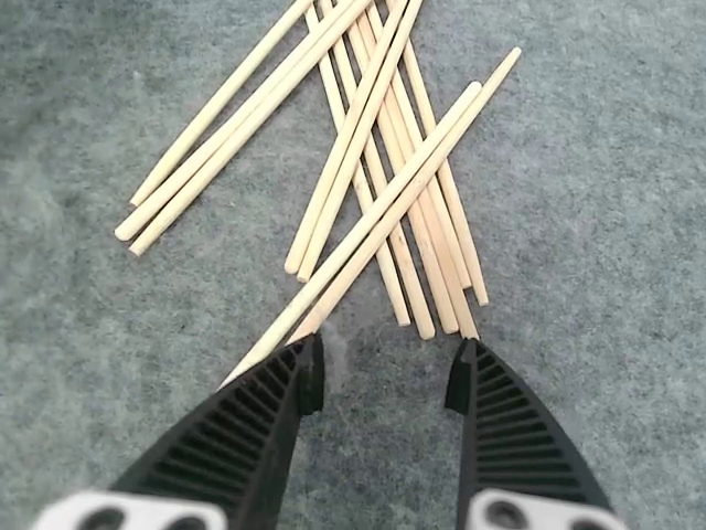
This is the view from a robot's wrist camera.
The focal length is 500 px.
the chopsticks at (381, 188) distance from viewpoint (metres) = 0.20
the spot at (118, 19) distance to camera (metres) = 0.22
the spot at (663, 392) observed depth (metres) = 0.19
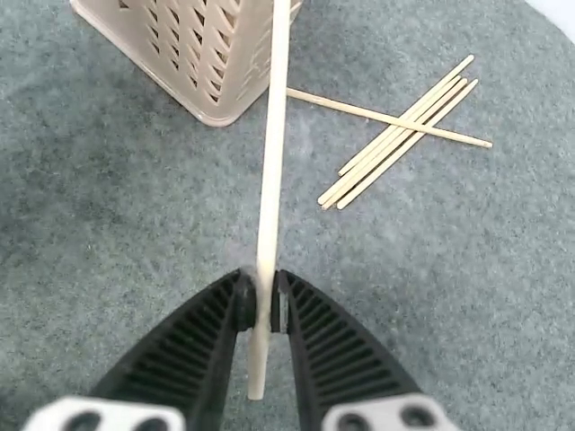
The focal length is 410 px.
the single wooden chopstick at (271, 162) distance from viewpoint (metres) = 0.13
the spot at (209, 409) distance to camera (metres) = 0.09
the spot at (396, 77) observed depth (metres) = 0.36
